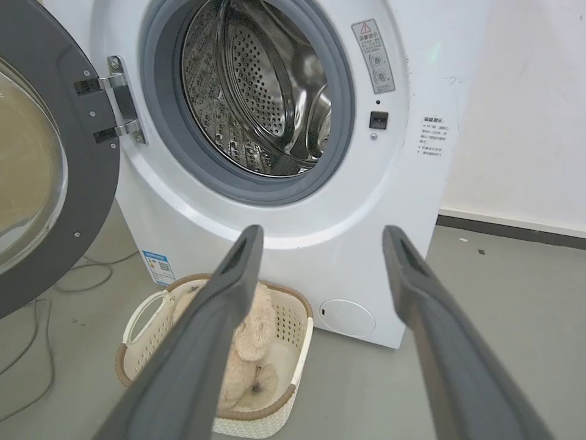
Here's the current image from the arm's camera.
The range from the camera to the point at <55, 382> is 61.5 centimetres.
Looking through the camera, the point at <245, 206> is about 54.3 centimetres away.
The z-distance from the camera to the point at <492, 309> is 68.5 centimetres.
From the viewpoint of this photo, the point at <347, 86> is 36.4 centimetres away.
Going straight from the point at <409, 409> to the point at <492, 309> covers 34.2 centimetres.
How much farther the point at <582, 314> is than the point at <370, 150> from the camera: 24.7 centimetres.
The point at <409, 409> is at a depth of 52.5 centimetres.
